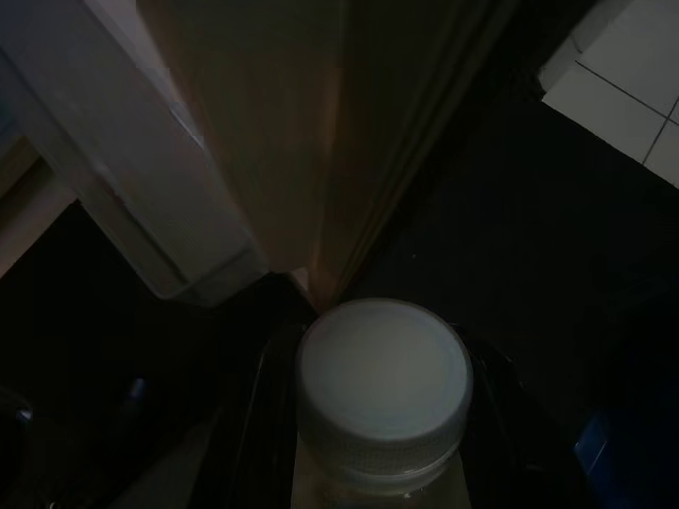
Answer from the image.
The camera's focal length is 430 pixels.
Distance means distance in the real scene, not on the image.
Prompt: I'd like to know the distance between point (427, 376) and point (662, 109).
Response: Best guess: 0.952 m.

Prompt: How far from point (420, 323) is point (599, 80)?
Response: The distance is about 0.895 m.

Prompt: Check whether the distance from the camera to the white-capped bottle exceeds 0.1 m. Write 1 for yes and 0 for no.
Response: 0

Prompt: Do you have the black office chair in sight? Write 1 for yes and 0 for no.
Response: 0

